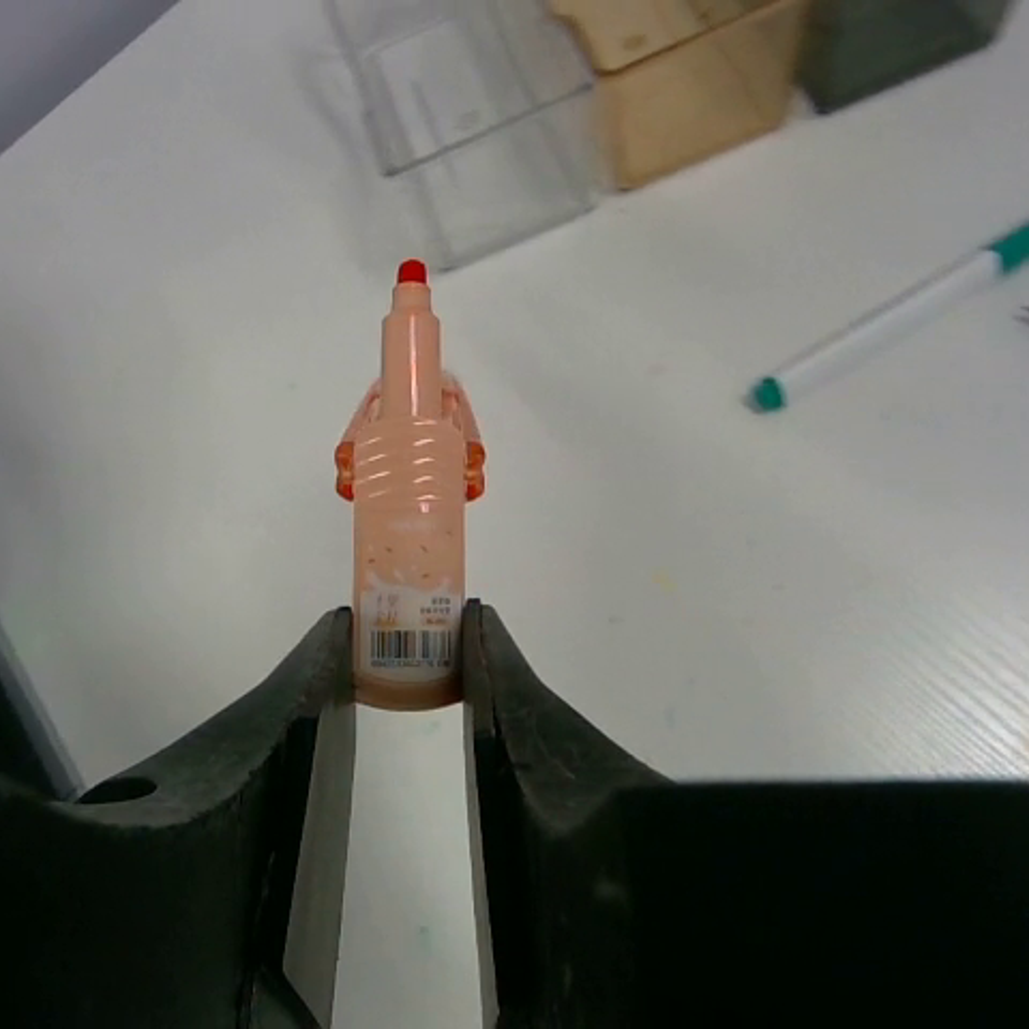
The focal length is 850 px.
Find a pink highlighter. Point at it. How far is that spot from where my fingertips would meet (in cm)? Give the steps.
Where the fingertips would meet: pixel (411, 629), depth: about 14.9 cm
Pink highlighter: pixel (410, 455), depth: about 14.1 cm
Ahead = object depth - fingertip depth = 14.1 - 14.9 = -0.8 cm
Right of the fingertips: about 0.0 cm
Down from the fingertips: about -3.0 cm
Distance = sqrt(ahead^2 + right^2 + down^2) = sqrt((-0.8)^2 + 0.0^2 + (-3.0)^2) = 3.1 cm
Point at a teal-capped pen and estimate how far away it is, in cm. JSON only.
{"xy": [834, 354], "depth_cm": 29.1}
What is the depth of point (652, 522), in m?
0.294
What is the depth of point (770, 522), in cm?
28.3
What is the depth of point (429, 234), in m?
0.333
